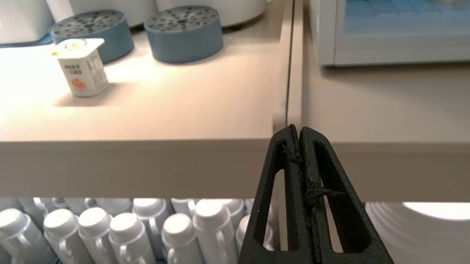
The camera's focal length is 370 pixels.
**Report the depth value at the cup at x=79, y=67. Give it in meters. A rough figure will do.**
0.48

